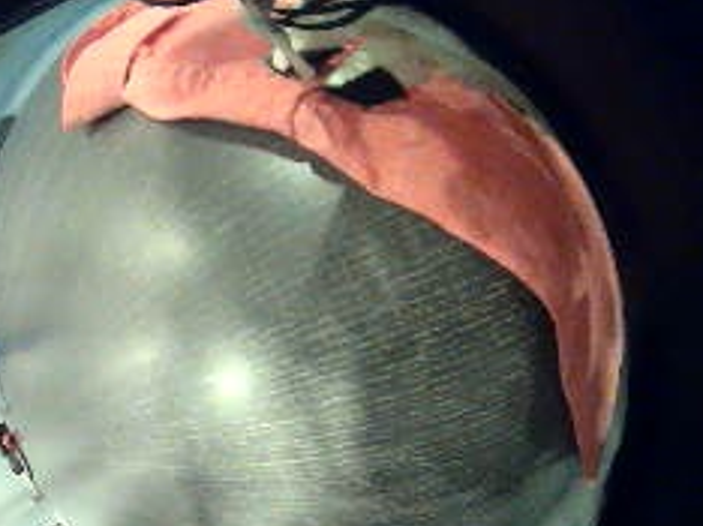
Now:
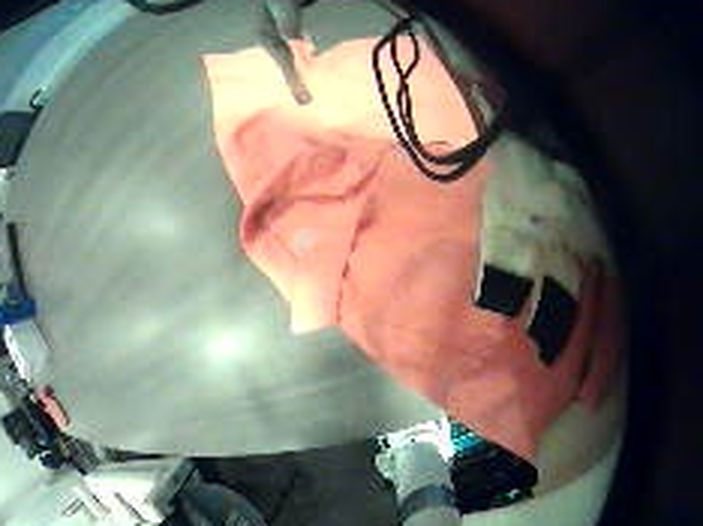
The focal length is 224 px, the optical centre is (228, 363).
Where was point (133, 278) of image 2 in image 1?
[32, 372]
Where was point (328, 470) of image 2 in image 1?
out of view
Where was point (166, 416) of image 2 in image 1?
out of view
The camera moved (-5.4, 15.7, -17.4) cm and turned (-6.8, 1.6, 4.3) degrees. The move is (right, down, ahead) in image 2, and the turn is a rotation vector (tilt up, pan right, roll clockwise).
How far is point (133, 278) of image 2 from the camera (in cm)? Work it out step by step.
Same point in image 1: (32, 372)
Lens distortion: too large to triangulate
Estimated depth ≈ 36.9 cm
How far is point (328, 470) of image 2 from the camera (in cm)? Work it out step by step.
Same point in image 1: out of view, so can't triangulate
Estimated depth ≈ 131.0 cm
